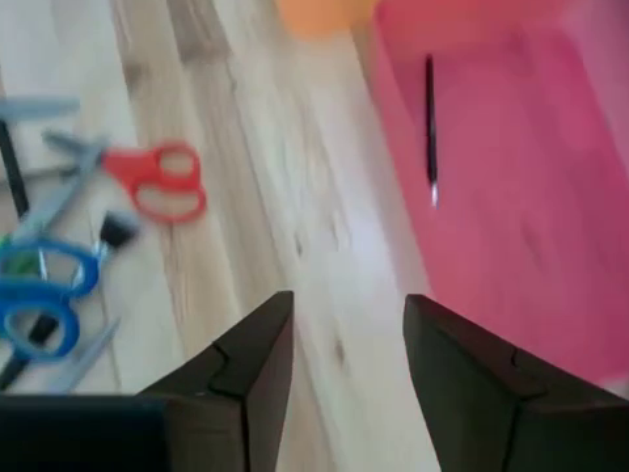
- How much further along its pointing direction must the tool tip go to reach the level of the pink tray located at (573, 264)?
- 18.3 cm
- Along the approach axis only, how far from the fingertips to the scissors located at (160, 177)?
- 20.0 cm
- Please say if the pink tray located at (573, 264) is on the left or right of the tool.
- Right
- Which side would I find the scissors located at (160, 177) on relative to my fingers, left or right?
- Left
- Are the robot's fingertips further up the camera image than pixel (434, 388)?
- Yes
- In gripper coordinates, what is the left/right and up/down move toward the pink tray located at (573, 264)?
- Right by 17.8 cm and down by 6.8 cm
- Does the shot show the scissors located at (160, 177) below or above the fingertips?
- Above
